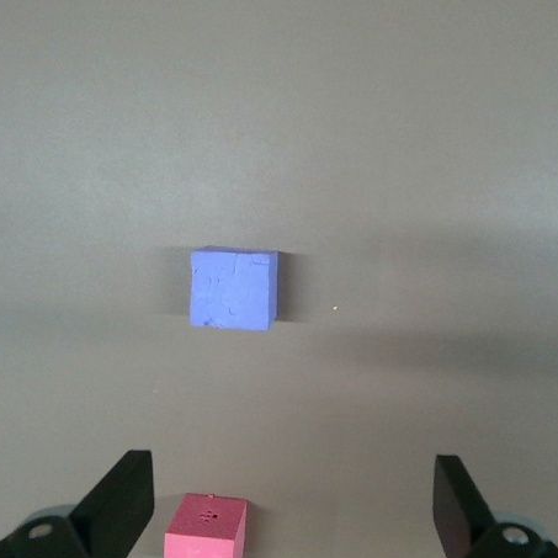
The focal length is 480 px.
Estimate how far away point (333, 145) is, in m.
0.400
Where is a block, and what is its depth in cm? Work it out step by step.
Location: (234, 280)
Edges: (232, 327), (235, 249)
Span in the image = √((235 - 232)² + (327 - 249)²) = 78 px
Real span ≈ 6.0 cm
Distance = focal length × real span / span in the image = 480 × 6.0 / 78 = 36.9 cm
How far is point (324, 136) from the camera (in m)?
0.398
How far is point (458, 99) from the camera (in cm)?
39.1
